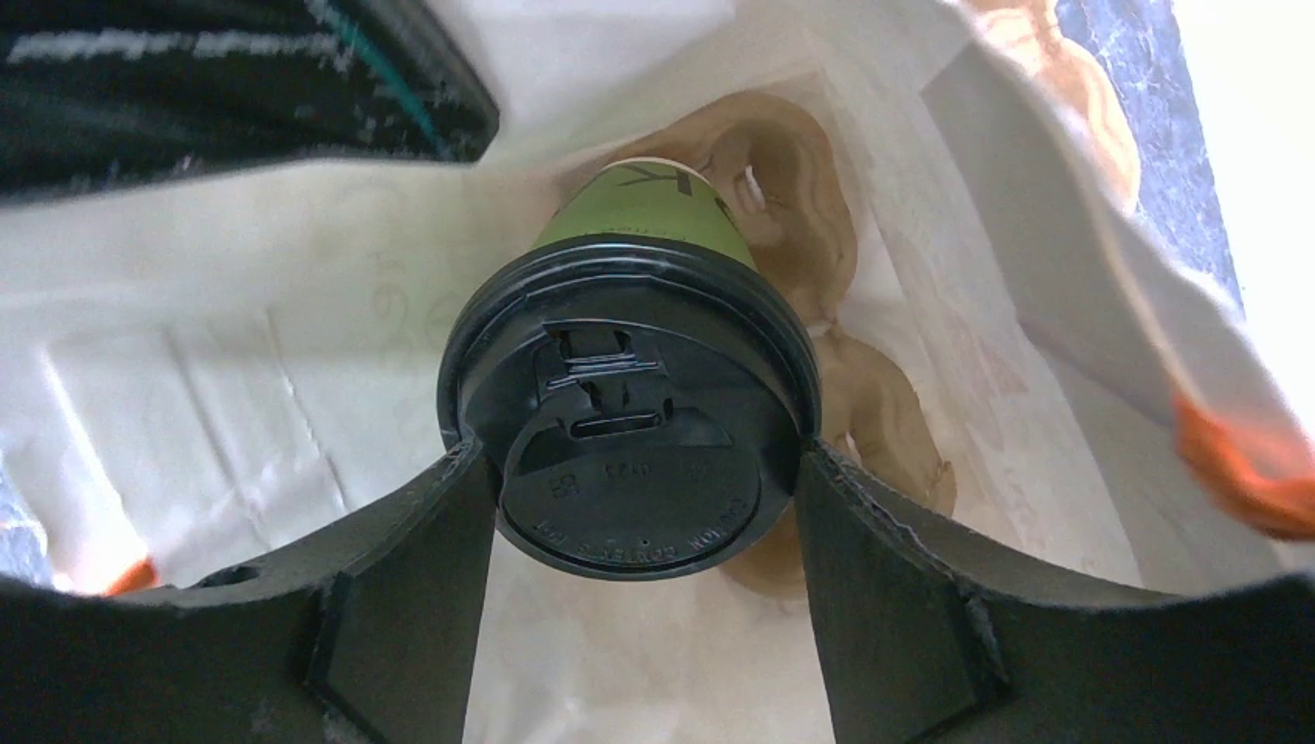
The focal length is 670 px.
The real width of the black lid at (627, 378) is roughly 8.2 centimeters.
